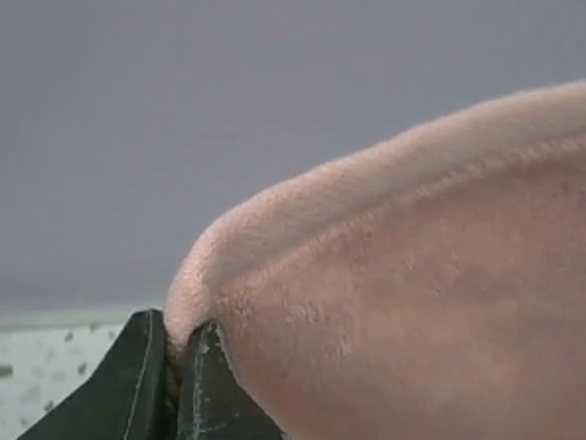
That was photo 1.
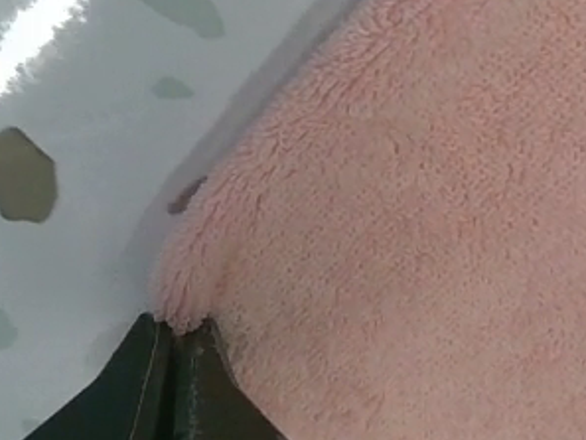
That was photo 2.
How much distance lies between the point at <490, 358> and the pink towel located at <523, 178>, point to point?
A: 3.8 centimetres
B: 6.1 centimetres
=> A
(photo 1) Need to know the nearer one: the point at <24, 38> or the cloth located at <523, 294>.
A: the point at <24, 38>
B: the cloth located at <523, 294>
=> B
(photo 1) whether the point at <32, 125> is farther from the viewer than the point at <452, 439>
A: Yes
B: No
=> A
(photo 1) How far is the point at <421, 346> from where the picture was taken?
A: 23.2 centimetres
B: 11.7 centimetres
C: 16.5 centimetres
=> C
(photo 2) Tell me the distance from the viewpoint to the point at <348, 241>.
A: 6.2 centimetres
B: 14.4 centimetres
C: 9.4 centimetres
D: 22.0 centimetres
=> B
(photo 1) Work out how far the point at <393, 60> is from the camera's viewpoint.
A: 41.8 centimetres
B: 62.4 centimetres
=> B
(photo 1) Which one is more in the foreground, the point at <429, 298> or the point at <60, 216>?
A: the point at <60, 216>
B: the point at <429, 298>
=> B
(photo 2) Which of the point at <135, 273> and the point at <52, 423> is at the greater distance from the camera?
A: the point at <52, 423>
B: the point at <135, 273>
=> B
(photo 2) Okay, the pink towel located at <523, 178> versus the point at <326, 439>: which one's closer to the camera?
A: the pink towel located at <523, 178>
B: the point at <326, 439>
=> A
